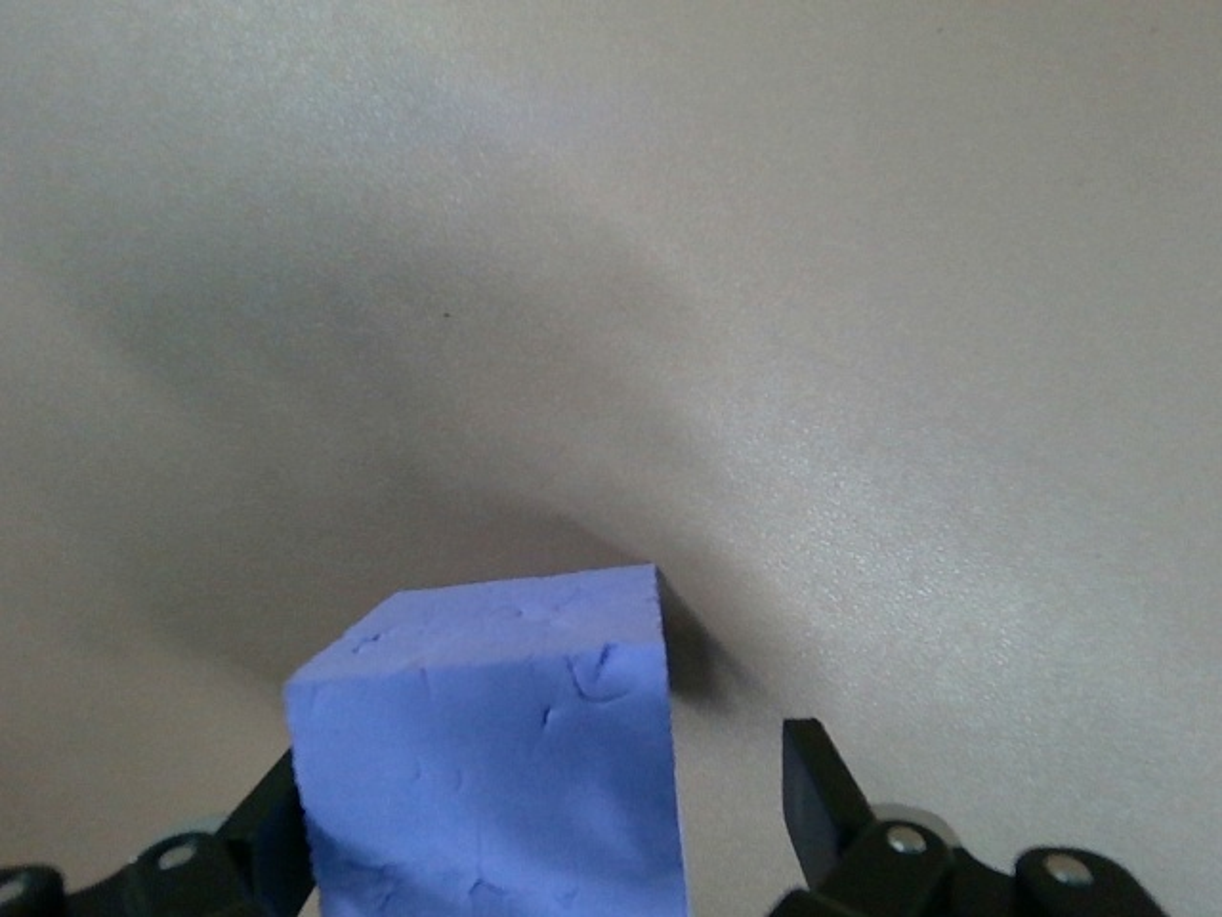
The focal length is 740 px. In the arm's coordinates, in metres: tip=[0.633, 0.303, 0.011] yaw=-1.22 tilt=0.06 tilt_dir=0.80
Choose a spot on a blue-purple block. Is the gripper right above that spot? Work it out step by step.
Blue-purple block: at (482, 730)
Spot straight below the gripper: (566, 730)
Error right in the picture ≈ -0.009 m
Error up in the picture ≈ 0.022 m
Picture right, in the arm's axes = (cos(yaw), sin(yaw)) = (cos(-1.22), sin(-1.22)) = (0.344, -0.939)
Picture up, in the arm's axes = (-sin(yaw), cos(yaw)) = (0.939, 0.344)
Move = error right × picture right + error up × picture up = -0.009 × (0.344, -0.939) + 0.022 × (0.939, 0.344) = (0.018, 0.016) m
New position = tip + move = (0.633, 0.303) + (0.018, 0.016) = (0.651, 0.319) m
Length of the move = √(0.018² + 0.016²) = 0.024 m
Lined up (within 0.02 m)? 0.024 ≥ 0.02, so no
